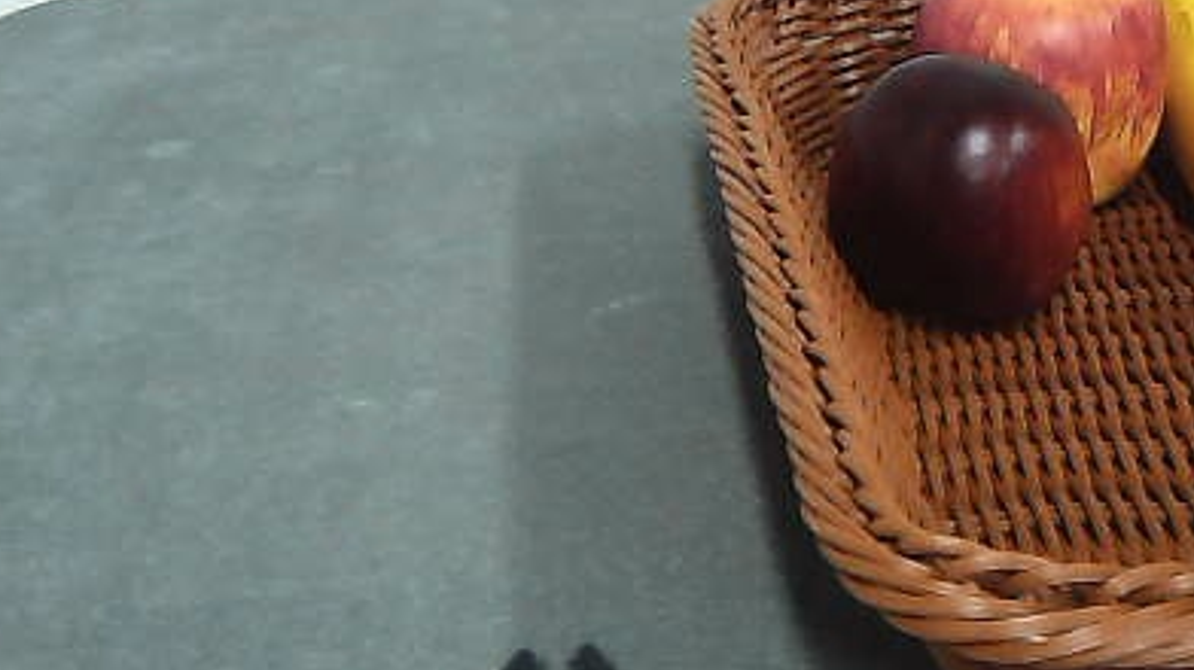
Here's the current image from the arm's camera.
Can you tell how far the red apple at (1067, 13) is from the camera?
roughly 0.359 m

I'm curious how wide the dark red-purple fruit is.
roughly 0.061 m

